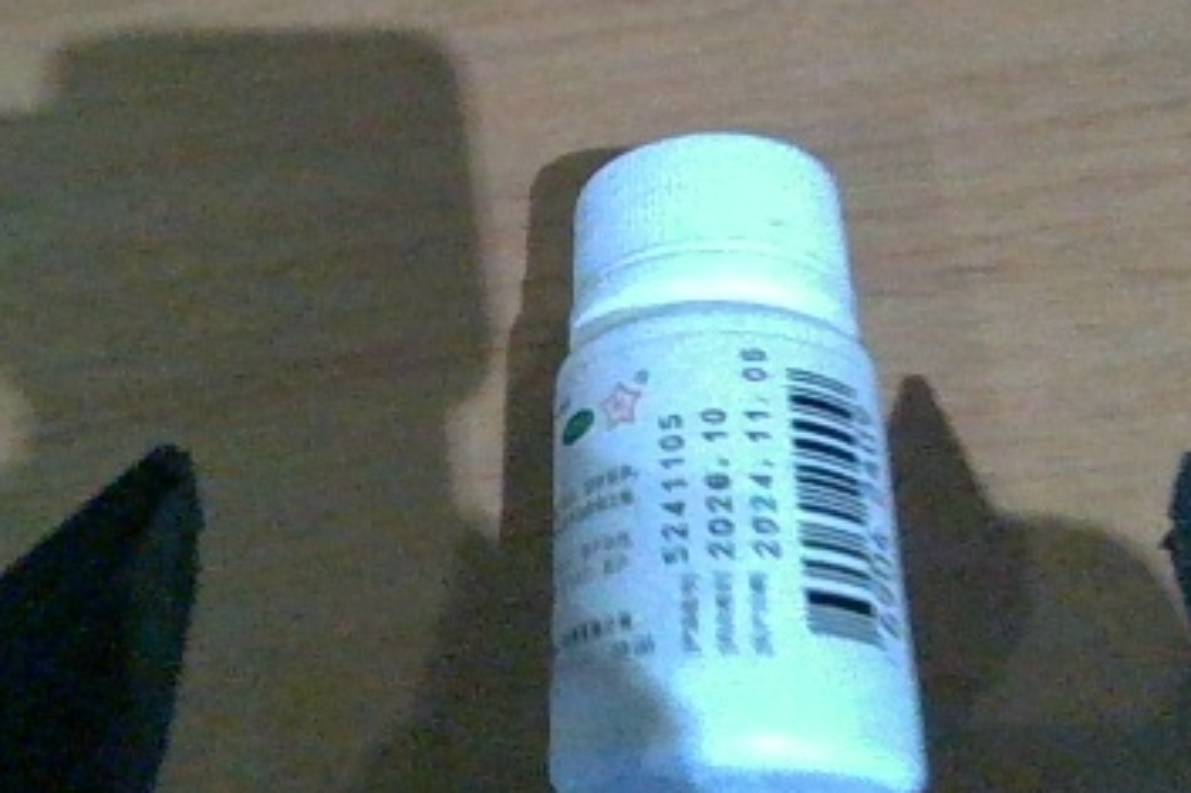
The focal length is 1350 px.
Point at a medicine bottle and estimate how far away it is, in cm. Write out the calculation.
Location: (720, 484)
Edges: (555, 480), (889, 480)
Size in pixels = 889 - 555 = 334 px
Physical size: about 2.9 cm
Depth = focal length * physical size / size in pixels = 1350 * 2.9 / 334 = 11.7 cm
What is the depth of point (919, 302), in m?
0.149
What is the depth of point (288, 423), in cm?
14.4
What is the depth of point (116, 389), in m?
0.147
